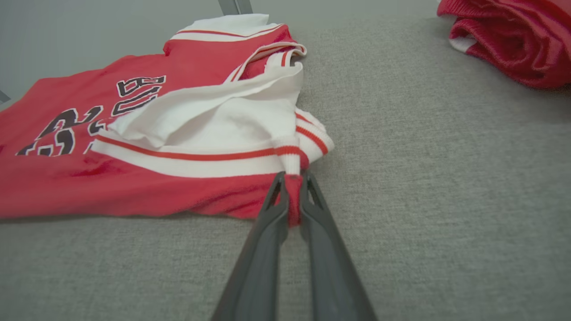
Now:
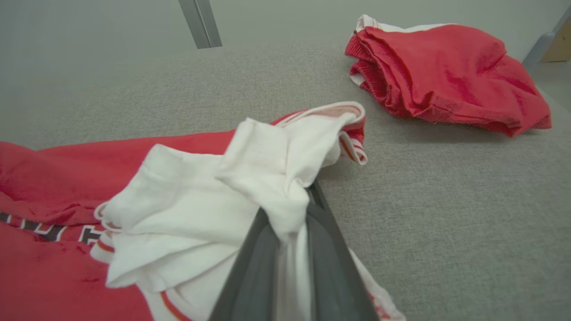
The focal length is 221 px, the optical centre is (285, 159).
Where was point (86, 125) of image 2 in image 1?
hidden
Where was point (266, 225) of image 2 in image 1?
on the gripper
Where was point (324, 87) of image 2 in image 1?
[416, 56]
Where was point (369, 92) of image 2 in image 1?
[483, 58]
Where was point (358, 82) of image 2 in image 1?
[464, 46]
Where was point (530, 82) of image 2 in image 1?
out of view
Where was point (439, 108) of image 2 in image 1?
out of view
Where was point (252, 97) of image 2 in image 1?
[322, 75]
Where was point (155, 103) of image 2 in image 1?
hidden
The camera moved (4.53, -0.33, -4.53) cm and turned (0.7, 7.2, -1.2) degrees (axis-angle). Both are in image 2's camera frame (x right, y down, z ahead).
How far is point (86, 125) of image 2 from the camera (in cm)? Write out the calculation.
Match in image 1: hidden, so can't triangulate
Depth by eye ≈ 23.2 cm
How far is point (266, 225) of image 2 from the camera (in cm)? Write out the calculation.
Match in image 1: it moves with the camera, so can't triangulate
Depth by eye ≈ 7.2 cm
